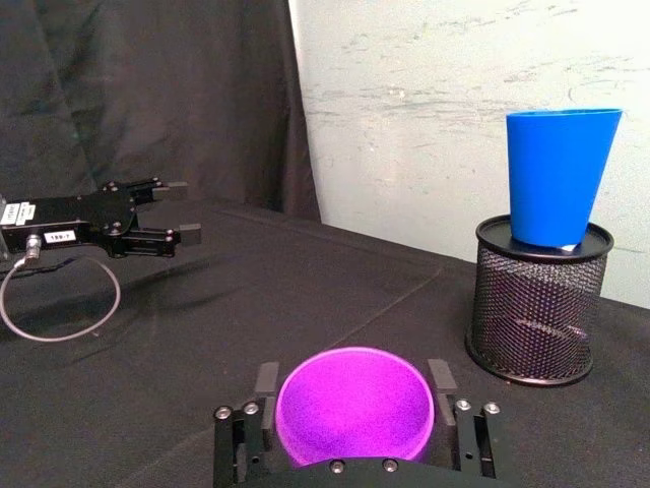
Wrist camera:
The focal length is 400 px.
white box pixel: can't see any white box
blue cup (x, y): <561, 173>
